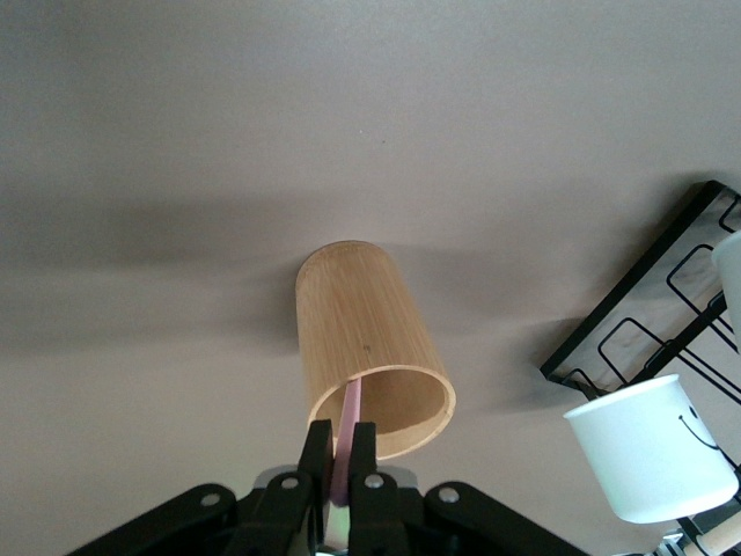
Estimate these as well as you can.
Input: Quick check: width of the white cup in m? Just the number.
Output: 0.085
